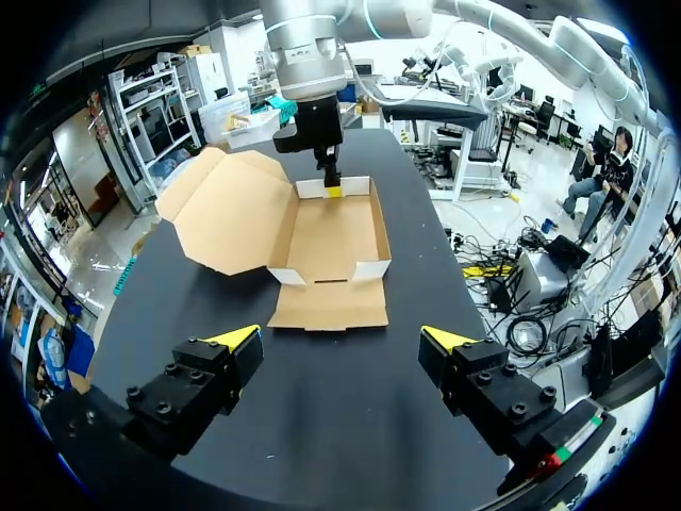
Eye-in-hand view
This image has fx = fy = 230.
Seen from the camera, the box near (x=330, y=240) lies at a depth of 0.346 meters.
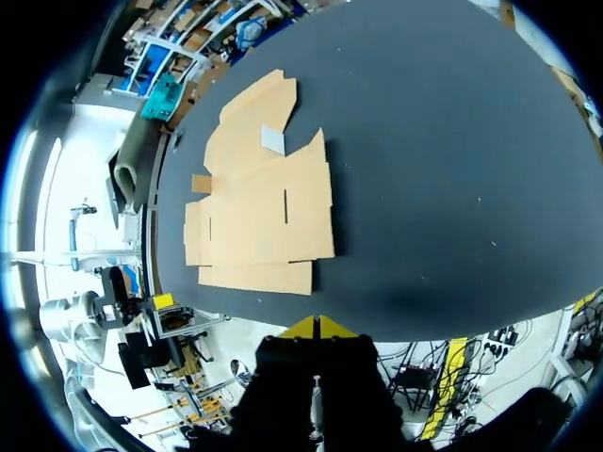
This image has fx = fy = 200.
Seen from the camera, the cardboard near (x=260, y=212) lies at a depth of 0.269 meters.
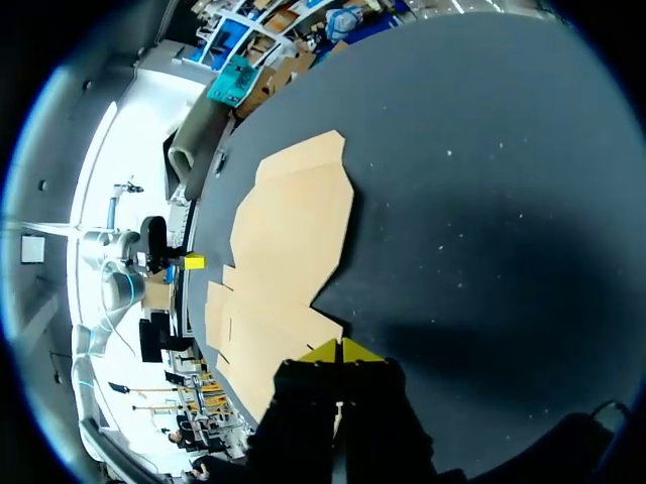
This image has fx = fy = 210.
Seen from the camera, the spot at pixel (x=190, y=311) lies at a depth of 0.601 meters.
